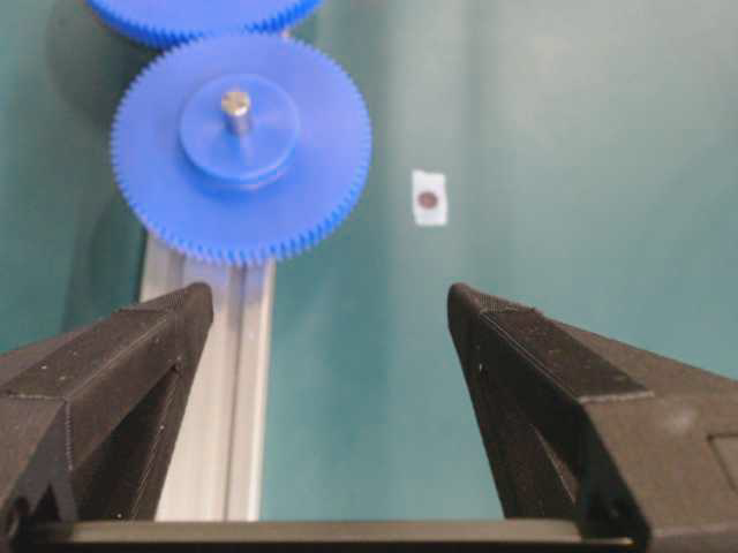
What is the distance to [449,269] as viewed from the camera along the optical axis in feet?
1.248

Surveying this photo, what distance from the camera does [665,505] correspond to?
9.0cm

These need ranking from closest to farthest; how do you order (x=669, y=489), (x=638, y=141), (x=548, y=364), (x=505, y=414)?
(x=669, y=489), (x=548, y=364), (x=505, y=414), (x=638, y=141)

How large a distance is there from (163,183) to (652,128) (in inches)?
10.75

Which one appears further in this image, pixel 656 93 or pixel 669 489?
pixel 656 93

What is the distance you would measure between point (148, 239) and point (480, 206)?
0.175 m

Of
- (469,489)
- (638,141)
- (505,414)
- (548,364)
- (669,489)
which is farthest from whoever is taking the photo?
(638,141)

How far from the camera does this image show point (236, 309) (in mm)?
361

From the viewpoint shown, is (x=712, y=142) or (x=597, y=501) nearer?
(x=597, y=501)

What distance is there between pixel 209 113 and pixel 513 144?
0.172 meters

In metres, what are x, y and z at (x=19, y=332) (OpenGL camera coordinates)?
(-0.165, -0.030, -0.359)

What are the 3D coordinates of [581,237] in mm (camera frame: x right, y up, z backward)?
(120, 18, -389)

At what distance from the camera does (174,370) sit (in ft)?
0.458

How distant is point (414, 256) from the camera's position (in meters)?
0.382

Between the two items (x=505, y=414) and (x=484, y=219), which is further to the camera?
(x=484, y=219)

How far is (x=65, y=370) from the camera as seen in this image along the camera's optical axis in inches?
4.09

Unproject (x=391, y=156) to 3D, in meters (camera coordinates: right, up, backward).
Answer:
(0.020, 0.064, -0.403)

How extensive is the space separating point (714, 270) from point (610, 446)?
1.099 ft

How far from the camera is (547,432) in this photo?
11.3 centimetres

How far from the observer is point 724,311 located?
378 millimetres

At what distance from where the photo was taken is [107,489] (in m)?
0.125

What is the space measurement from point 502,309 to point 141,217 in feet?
0.759

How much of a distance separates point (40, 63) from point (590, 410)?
0.412 m
